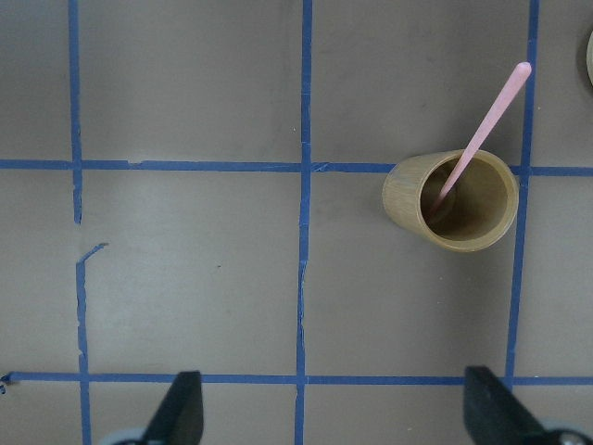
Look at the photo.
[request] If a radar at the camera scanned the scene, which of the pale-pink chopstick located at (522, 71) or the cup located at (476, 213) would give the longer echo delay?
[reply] The cup
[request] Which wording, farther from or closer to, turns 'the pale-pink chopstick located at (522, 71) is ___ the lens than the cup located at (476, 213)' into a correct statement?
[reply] Closer to
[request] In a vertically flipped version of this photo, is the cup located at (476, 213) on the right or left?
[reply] Right
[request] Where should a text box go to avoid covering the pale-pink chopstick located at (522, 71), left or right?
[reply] Left
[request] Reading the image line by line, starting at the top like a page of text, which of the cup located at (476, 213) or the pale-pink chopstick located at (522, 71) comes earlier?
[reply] The pale-pink chopstick
